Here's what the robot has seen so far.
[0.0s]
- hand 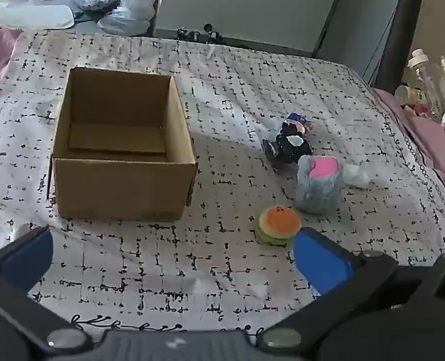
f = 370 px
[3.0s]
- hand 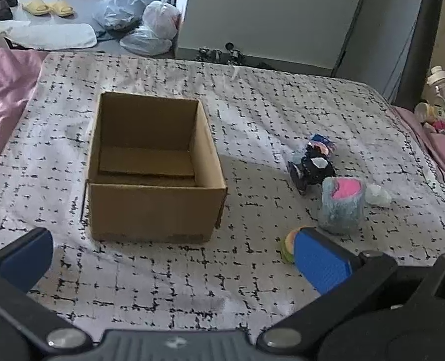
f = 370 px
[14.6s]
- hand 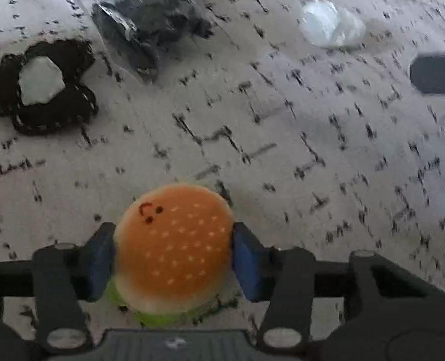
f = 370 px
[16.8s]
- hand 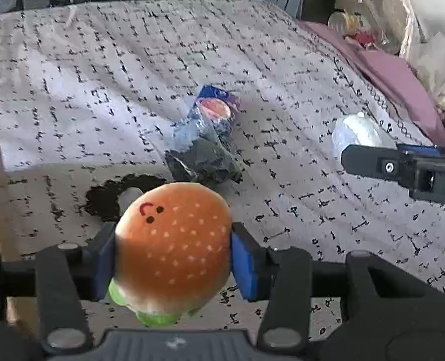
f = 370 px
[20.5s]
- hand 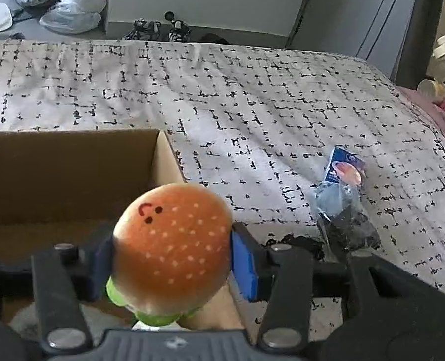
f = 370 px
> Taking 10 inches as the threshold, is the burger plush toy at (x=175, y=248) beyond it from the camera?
No
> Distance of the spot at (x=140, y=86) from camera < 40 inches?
Yes
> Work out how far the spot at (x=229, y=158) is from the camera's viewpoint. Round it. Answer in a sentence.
From the viewpoint of this photo, the spot at (x=229, y=158) is 17 inches away.
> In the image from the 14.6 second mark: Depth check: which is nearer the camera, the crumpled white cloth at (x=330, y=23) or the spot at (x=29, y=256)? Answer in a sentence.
When the crumpled white cloth at (x=330, y=23) and the spot at (x=29, y=256) are compared by distance to the camera, the closer is the spot at (x=29, y=256).
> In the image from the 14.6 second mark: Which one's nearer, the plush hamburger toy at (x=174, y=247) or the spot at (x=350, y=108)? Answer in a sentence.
Depth-wise, of the plush hamburger toy at (x=174, y=247) and the spot at (x=350, y=108), the nearer is the plush hamburger toy at (x=174, y=247).
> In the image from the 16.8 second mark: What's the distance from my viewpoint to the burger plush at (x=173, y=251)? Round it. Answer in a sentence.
The burger plush at (x=173, y=251) has a depth from the camera of 5 inches.
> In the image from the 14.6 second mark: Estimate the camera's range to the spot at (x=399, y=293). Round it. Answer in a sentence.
From the lens, the spot at (x=399, y=293) is about 3 inches away.
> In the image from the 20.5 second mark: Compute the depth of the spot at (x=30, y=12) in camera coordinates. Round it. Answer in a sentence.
From where the picture was taken, the spot at (x=30, y=12) is about 52 inches away.
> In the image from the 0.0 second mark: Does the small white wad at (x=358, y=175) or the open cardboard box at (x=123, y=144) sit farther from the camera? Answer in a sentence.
Of the two, the small white wad at (x=358, y=175) and the open cardboard box at (x=123, y=144), the farther is the small white wad.
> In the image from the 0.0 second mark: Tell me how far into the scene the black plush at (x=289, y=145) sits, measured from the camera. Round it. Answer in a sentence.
The z-distance from the camera to the black plush at (x=289, y=145) is 22 inches.
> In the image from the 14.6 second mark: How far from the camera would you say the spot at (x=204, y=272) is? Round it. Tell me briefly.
The depth at the spot at (x=204, y=272) is 5 inches.
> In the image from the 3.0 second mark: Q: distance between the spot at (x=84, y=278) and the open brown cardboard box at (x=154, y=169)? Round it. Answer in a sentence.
The distance of the spot at (x=84, y=278) from the open brown cardboard box at (x=154, y=169) is about 8 inches.
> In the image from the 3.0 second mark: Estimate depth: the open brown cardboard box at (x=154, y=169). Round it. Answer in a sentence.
From the lens, the open brown cardboard box at (x=154, y=169) is about 22 inches away.
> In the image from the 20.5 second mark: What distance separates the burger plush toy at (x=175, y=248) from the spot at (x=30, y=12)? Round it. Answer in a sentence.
Taking depth into account, the burger plush toy at (x=175, y=248) and the spot at (x=30, y=12) are 64 inches apart.
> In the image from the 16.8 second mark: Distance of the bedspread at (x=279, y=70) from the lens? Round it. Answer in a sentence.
Along the camera's viewing axis, the bedspread at (x=279, y=70) is 21 inches out.
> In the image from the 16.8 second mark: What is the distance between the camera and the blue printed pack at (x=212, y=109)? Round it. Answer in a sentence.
The camera's distance to the blue printed pack at (x=212, y=109) comes out to 16 inches.
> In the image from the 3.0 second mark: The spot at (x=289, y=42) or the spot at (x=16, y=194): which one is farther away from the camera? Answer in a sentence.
Between the spot at (x=289, y=42) and the spot at (x=16, y=194), the one lying at greater depth is the spot at (x=289, y=42).
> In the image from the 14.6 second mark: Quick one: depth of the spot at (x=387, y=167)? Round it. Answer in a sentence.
The spot at (x=387, y=167) appears at a camera distance of 9 inches.
